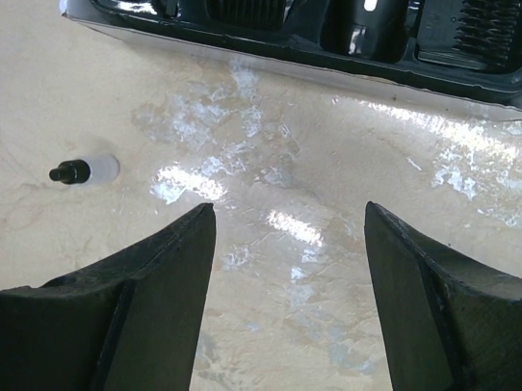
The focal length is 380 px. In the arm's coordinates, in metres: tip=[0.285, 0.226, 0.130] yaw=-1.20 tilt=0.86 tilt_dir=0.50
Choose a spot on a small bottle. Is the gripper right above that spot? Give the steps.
Small bottle: pixel (86, 170)
Where the gripper would land: (315, 188)
Gap right in the picture ≈ -0.149 m
Gap up in the picture ≈ 0.013 m
Picture right, in the arm's axes = (cos(yaw), sin(yaw)) = (cos(-1.20), sin(-1.20)) = (0.362, -0.932)
Picture up, in the arm's axes = (-sin(yaw), cos(yaw)) = (0.932, 0.362)
Move = gap right × picture right + gap up × picture up = -0.149 × (0.362, -0.932) + 0.013 × (0.932, 0.362) = (-0.042, 0.144) m
Goal = tip + move = (0.285, 0.226) + (-0.042, 0.144) = (0.243, 0.370) m
Distance to move = √((-0.042)² + 0.144²) = 0.150 m
Lined up (within 0.02 m)? 0.150 ≥ 0.02, so no
